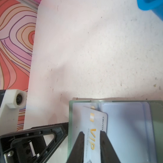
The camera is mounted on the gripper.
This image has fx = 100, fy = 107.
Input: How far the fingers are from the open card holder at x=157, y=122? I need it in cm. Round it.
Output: 6 centimetres
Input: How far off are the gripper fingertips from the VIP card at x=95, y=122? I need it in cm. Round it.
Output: 5 centimetres
